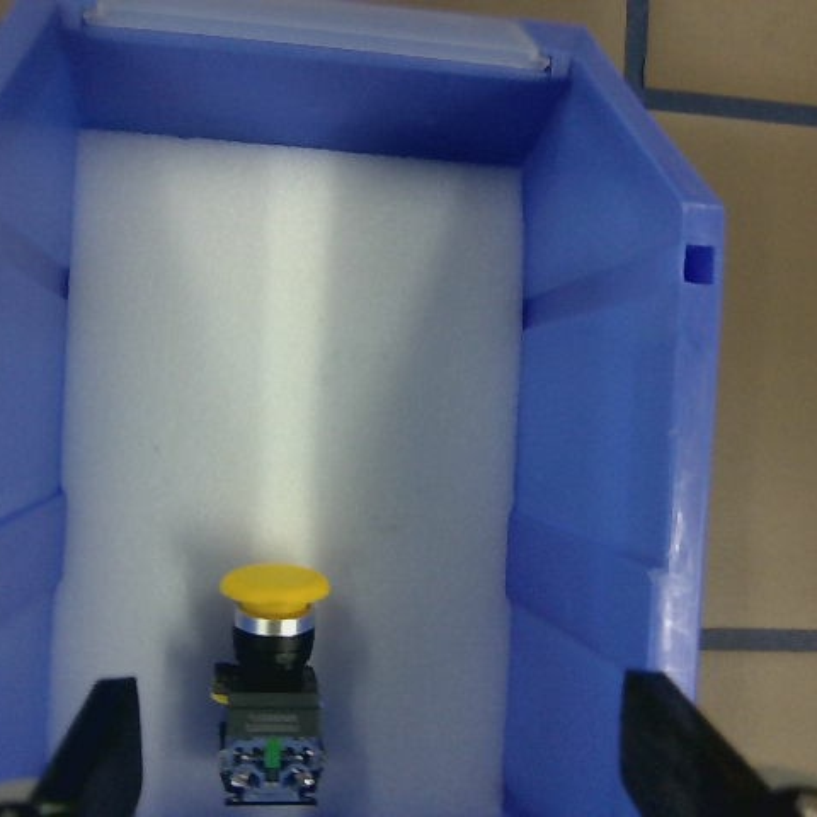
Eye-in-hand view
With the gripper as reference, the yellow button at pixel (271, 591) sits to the left.
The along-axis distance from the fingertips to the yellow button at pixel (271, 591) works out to 11.4cm.
